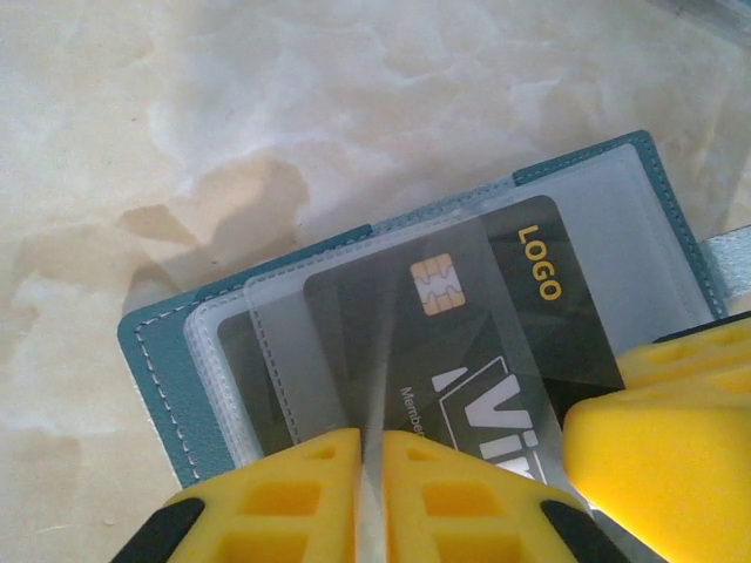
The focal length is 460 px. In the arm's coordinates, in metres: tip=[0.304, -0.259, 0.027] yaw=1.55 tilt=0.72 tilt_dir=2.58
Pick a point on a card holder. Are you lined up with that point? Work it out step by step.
Card holder: pixel (164, 377)
Going straight down, the gripper lands at: (365, 450)
Offset right in the picture ~ -0.040 m
Offset up in the picture ~ 0.015 m
Picture right, in the arm's axes = (cos(yaw), sin(yaw)) = (cos(1.55), sin(1.55)) = (0.021, 1.000)
Picture up, in the arm's axes = (-sin(yaw), cos(yaw)) = (-1.000, 0.021)
Move = offset right * picture right + offset up * picture up = -0.040 * (0.021, 1.000) + 0.015 * (-1.000, 0.021) = (-0.016, -0.040) m
New position = tip + move = (0.304, -0.259) + (-0.016, -0.040) = (0.288, -0.299) m
Length of the move = sqrt((-0.016)**2 + (-0.040)**2) = 0.043 m
Lined up (within 0.02 m)? 0.043 >= 0.02, so no
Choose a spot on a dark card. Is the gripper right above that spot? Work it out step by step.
Dark card: pixel (469, 317)
Going straight down, the gripper lands at: (365, 450)
Offset right in the picture ~ 0.020 m
Offset up in the picture ~ 0.028 m
Picture right, in the arm's axes = (cos(yaw), sin(yaw)) = (cos(1.55), sin(1.55)) = (0.021, 1.000)
Picture up, in the arm's axes = (-sin(yaw), cos(yaw)) = (-1.000, 0.021)
Move = offset right * picture right + offset up * picture up = 0.020 * (0.021, 1.000) + 0.028 * (-1.000, 0.021) = (-0.028, 0.021) m
New position = tip + move = (0.304, -0.259) + (-0.028, 0.021) = (0.276, -0.238) m
Length of the move = sqrt((-0.028)**2 + 0.021**2) = 0.035 m
Lined up (within 0.02 m)? 0.035 >= 0.02, so no
